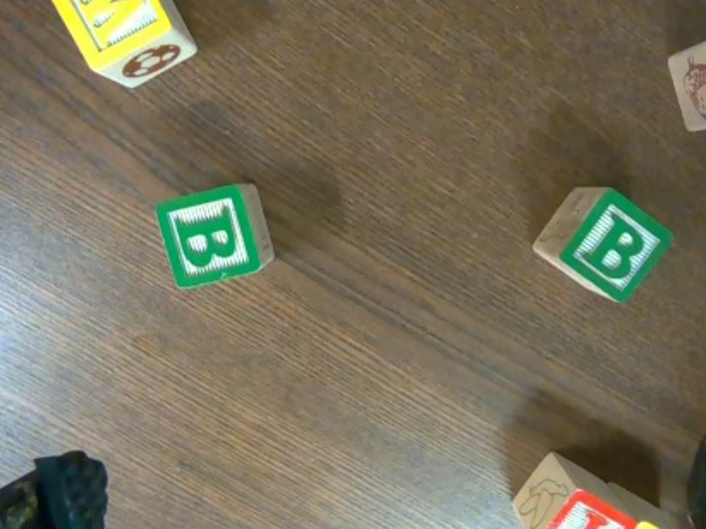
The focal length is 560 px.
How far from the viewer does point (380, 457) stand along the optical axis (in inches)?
9.11

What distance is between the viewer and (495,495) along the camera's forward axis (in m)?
0.233

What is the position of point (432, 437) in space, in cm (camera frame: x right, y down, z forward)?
(3.3, 7.2, 23.0)

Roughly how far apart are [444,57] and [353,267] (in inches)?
3.40

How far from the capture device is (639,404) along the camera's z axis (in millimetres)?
226

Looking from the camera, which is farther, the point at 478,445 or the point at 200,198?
the point at 478,445

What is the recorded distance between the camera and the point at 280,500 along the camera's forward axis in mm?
235

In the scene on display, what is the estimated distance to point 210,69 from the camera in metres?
0.212

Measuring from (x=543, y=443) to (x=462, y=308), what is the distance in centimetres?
6.9

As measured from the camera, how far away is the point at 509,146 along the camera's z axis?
8.41 inches

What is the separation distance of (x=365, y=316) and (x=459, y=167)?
6.9 centimetres

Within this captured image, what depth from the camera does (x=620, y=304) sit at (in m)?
0.221

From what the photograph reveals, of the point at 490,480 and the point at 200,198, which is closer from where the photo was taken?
the point at 200,198

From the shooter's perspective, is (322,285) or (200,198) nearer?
(200,198)

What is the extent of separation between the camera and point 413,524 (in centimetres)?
23.5

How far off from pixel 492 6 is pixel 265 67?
8.7cm

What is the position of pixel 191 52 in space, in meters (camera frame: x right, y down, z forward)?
(-0.058, -0.076, 0.206)

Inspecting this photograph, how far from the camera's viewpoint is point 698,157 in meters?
0.213

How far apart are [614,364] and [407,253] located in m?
0.098

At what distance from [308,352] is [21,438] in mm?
125

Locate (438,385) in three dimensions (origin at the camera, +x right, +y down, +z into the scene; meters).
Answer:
(0.035, 0.050, 0.227)
